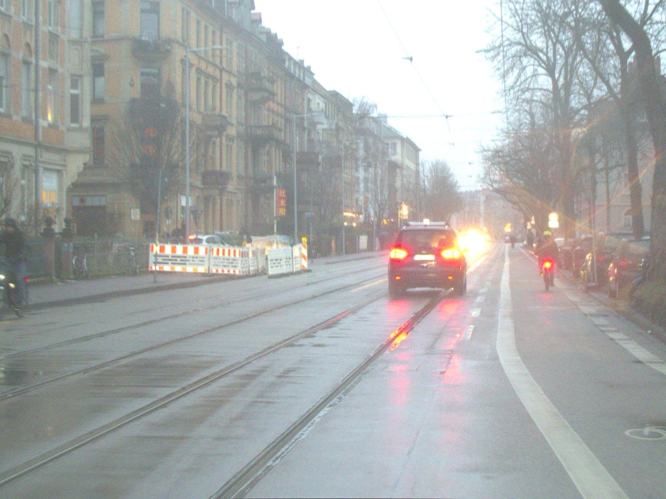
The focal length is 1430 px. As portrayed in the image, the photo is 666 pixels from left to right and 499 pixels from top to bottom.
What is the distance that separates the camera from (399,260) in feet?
113

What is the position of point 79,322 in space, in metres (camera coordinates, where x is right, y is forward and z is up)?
(-8.90, 50.11, -2.54)

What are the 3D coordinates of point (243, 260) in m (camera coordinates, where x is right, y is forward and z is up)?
(-3.20, 51.02, -0.38)

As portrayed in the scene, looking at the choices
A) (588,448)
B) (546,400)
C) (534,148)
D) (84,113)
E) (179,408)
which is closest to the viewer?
(588,448)

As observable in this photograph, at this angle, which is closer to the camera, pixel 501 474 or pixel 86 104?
pixel 501 474

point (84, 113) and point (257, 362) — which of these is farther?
point (84, 113)

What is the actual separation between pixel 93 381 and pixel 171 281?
4.42 metres

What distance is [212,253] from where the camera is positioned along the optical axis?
50841 millimetres

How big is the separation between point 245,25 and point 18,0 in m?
9.77

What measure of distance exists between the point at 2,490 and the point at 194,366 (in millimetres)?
42424

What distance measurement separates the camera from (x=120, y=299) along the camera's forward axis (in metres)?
50.5

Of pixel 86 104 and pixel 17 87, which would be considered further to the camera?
pixel 86 104

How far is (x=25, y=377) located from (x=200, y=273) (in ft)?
80.5

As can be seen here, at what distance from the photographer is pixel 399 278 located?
3419cm

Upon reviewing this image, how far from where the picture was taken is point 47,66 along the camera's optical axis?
56.7 meters

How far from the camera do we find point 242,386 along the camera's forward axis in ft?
166

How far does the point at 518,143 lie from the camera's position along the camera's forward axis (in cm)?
1552

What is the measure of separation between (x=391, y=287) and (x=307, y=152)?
17464mm

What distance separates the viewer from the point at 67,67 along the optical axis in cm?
5903

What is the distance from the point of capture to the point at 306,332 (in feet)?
167

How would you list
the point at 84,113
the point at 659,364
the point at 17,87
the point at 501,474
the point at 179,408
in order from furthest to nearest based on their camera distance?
1. the point at 84,113
2. the point at 17,87
3. the point at 179,408
4. the point at 659,364
5. the point at 501,474

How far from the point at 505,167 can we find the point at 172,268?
35.5 m

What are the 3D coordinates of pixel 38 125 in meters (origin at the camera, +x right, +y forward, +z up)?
(-11.55, 55.83, 4.82)
